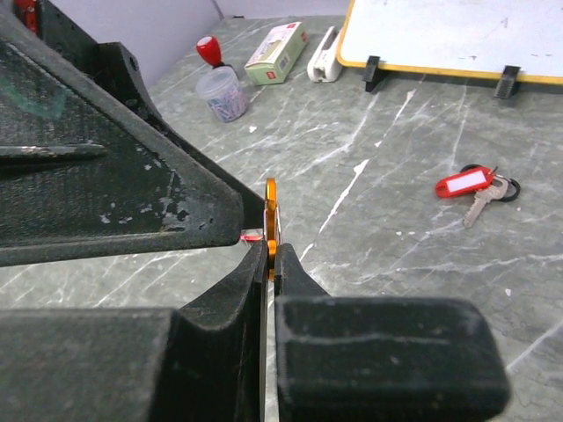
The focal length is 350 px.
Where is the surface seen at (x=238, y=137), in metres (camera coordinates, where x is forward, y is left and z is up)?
(0.477, 0.068, 0.098)

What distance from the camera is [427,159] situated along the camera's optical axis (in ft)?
1.132

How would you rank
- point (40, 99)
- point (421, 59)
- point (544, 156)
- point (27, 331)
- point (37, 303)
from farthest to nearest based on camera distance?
point (37, 303) > point (421, 59) > point (544, 156) > point (40, 99) > point (27, 331)

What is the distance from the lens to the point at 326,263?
316 mm

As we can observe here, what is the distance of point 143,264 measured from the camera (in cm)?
39.8

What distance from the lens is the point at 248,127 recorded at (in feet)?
1.582

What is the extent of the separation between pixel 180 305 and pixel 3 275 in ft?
1.060

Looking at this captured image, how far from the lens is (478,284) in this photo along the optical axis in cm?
26.1

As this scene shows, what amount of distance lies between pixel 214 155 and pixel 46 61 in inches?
15.83

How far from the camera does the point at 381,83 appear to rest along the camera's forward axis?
0.439m

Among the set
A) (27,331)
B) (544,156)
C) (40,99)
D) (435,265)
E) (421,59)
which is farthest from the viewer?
(421,59)

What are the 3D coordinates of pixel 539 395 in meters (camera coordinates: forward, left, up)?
(0.211, -0.155, -0.115)

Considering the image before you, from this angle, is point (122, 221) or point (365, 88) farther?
point (365, 88)

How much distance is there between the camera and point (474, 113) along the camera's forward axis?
1.174ft

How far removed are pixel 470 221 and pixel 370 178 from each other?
104 millimetres

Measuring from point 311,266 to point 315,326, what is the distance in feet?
0.948

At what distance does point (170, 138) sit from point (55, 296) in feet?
1.193

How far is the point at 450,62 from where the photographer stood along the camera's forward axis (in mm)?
369

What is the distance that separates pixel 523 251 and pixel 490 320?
0.063 m

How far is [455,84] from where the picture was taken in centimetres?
39.1

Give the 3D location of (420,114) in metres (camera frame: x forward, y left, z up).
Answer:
(0.383, -0.148, 0.104)

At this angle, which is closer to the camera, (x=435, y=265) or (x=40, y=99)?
(x=40, y=99)

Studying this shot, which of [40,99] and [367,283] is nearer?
[40,99]
